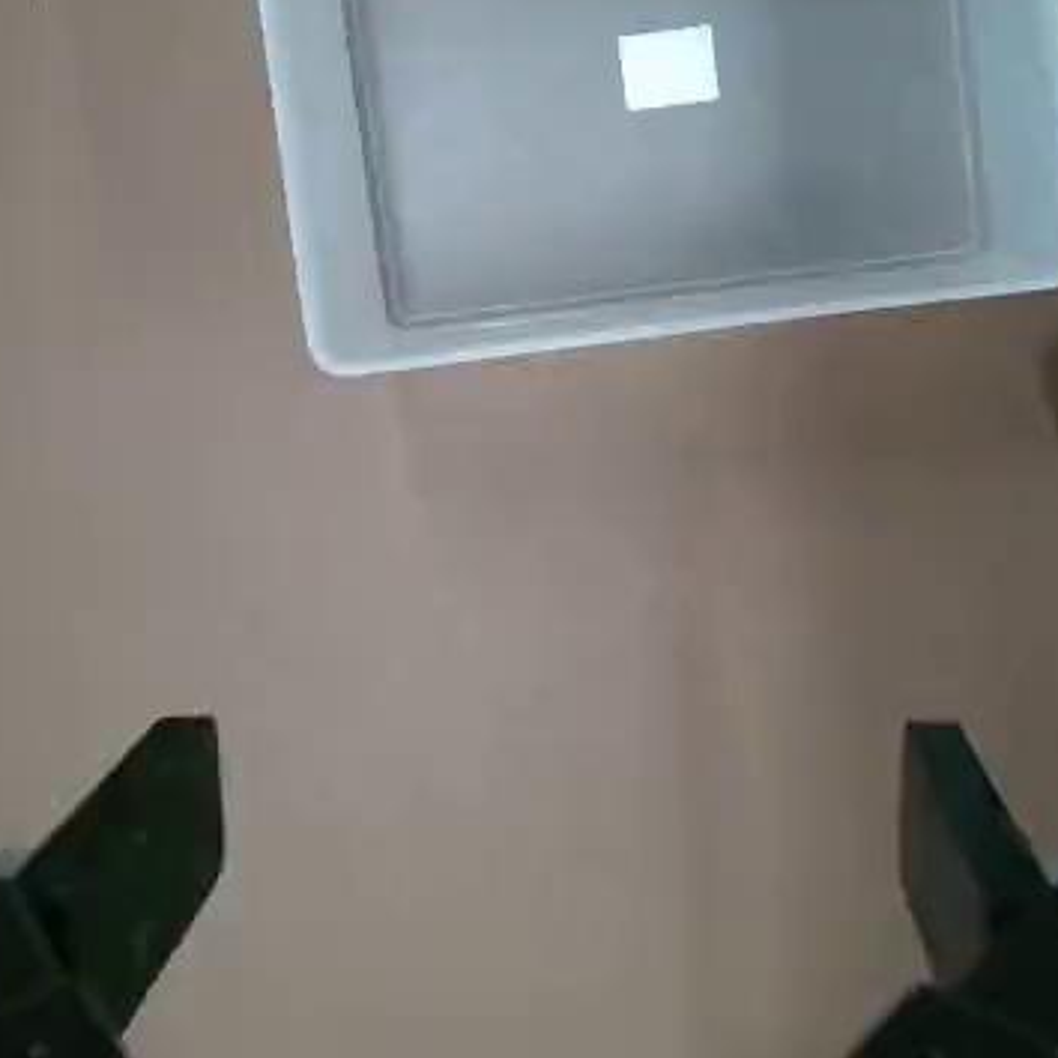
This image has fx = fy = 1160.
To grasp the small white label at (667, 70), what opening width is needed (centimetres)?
5 centimetres
